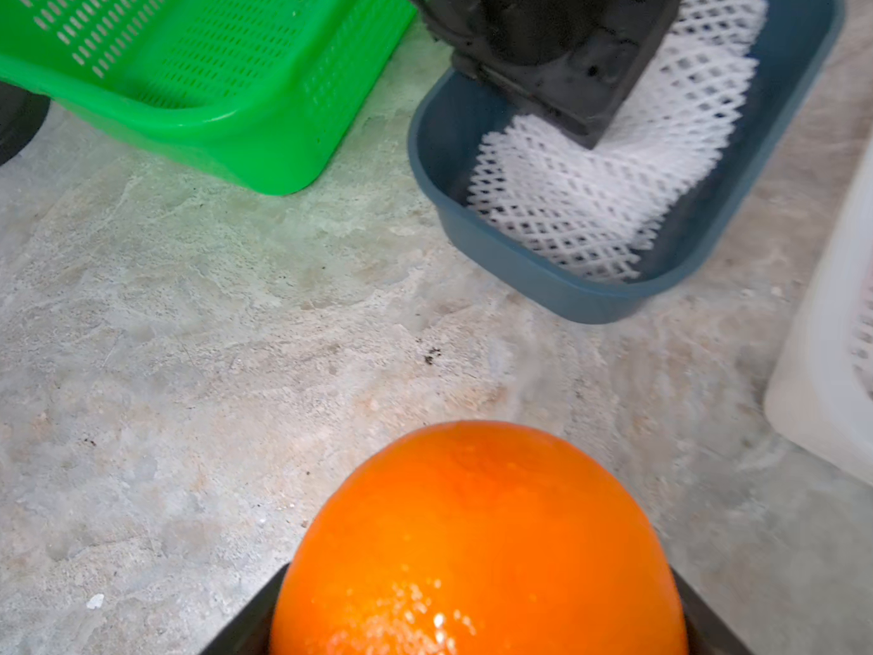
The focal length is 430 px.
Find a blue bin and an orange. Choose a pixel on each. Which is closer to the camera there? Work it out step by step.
Blue bin: pixel (463, 110), depth ≈ 25.2 cm
Orange: pixel (480, 572), depth ≈ 6.1 cm
Comparison: 6.1 < 25.2
Answer: orange
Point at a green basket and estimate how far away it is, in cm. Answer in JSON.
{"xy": [214, 44], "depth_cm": 37.1}
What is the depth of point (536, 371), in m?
0.253
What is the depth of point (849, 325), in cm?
13.7
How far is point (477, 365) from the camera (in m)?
0.258
